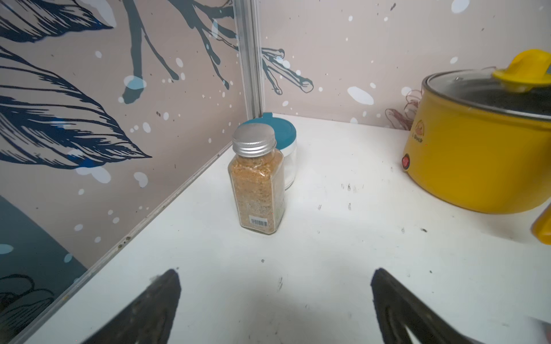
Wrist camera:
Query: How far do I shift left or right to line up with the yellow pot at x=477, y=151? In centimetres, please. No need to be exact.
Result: 21 cm right.
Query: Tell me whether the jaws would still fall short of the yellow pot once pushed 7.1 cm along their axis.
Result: Yes.
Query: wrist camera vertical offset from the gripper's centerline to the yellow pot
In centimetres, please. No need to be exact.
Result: 1 cm up.
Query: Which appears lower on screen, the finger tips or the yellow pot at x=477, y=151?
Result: The finger tips.
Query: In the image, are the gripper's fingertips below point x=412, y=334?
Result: No.
